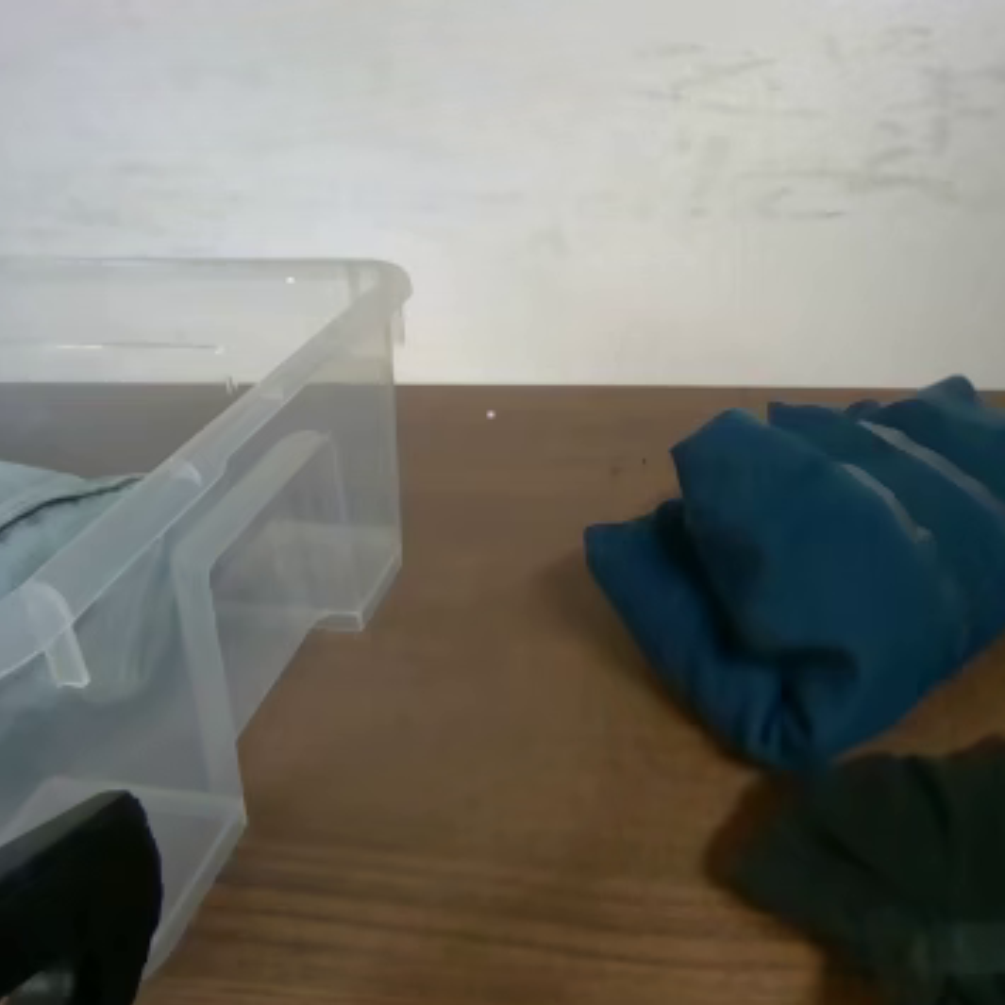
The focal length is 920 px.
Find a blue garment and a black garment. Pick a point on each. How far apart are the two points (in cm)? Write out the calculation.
Blue garment: pixel (873, 525), depth ≈ 30.5 cm
Black garment: pixel (918, 845), depth ≈ 25.6 cm
Gap in the image plane ≈ 8.8 cm
Depth gap = 30.5 − 25.6 = 4.9 cm
Distance = √(gap in the image plane² + depth gap²) = √(8.8² + 4.9²) = 10.1 cm
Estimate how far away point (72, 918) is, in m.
0.078
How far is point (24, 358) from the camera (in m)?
0.440
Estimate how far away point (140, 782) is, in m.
0.266
